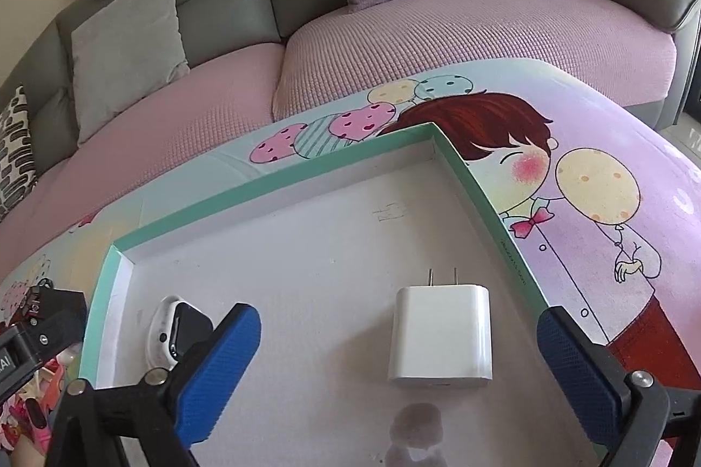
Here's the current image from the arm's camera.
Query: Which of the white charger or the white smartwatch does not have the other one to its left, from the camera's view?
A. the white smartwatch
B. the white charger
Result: A
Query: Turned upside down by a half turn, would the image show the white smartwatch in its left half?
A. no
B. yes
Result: A
